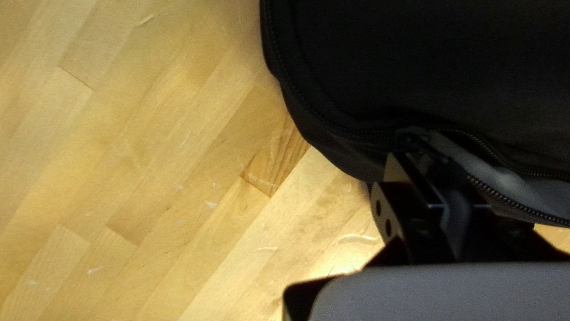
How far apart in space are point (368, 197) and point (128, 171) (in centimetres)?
16.8

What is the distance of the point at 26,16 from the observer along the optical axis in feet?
0.78

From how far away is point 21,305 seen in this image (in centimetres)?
27.9

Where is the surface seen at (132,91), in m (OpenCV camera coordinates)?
(-0.100, -0.045, 0.255)

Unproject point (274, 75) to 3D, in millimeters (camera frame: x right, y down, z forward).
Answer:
(-7, -56, 261)

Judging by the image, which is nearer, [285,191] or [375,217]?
[375,217]

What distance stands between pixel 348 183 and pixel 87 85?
0.614 feet

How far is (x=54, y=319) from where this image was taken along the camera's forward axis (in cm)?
28.4

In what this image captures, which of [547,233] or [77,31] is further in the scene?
[547,233]

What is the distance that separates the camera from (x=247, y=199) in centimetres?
28.0

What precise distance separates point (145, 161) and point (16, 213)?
3.88 inches

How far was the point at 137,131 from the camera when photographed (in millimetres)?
261

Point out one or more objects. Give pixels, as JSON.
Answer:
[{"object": "backpack", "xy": [453, 41]}]

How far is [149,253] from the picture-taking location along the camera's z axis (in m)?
0.28

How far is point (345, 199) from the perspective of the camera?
0.29 meters

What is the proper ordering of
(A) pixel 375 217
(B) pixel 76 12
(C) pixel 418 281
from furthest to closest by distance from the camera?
(B) pixel 76 12 → (A) pixel 375 217 → (C) pixel 418 281

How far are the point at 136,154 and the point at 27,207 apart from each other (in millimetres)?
86

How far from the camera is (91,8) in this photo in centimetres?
24.2
